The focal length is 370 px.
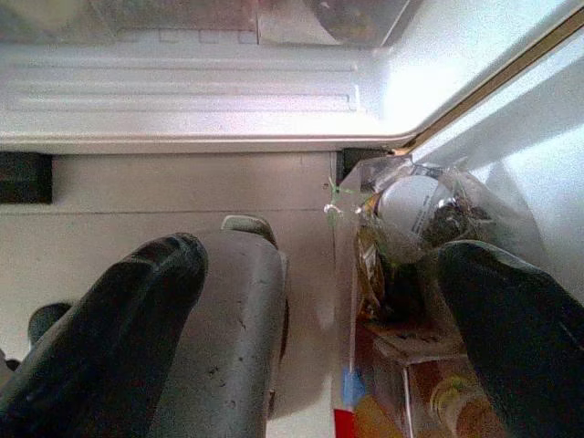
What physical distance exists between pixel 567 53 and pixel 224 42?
38.0 cm

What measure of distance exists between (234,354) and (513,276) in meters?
0.076

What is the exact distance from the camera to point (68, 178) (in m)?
0.528

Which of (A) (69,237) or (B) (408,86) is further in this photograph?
(A) (69,237)

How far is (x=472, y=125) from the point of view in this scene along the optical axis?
26.7 centimetres

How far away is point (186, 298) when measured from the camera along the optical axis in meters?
0.090

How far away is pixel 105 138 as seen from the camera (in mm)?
459

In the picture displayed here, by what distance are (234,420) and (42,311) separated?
54.6cm

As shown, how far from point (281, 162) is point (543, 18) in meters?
0.360

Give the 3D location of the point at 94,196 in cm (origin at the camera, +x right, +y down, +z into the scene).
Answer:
(-28.9, -2.7, 53.1)

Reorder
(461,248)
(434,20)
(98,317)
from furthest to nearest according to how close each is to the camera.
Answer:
1. (434,20)
2. (461,248)
3. (98,317)

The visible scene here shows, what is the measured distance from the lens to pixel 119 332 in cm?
6.1

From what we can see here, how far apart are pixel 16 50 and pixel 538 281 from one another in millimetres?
567

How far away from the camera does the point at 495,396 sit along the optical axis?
78 mm

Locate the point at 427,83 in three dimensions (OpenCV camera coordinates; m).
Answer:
(0.153, -0.150, 0.417)

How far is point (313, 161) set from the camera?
55.4 cm

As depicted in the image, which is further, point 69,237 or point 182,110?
point 69,237

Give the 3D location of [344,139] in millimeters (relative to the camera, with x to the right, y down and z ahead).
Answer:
(67, -100, 482)

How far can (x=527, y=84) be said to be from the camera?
20.4 cm

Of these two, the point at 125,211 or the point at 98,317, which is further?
the point at 125,211

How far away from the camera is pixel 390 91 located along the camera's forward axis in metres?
0.463

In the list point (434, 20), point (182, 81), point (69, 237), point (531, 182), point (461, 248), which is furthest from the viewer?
point (69, 237)

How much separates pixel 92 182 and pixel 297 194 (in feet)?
0.979
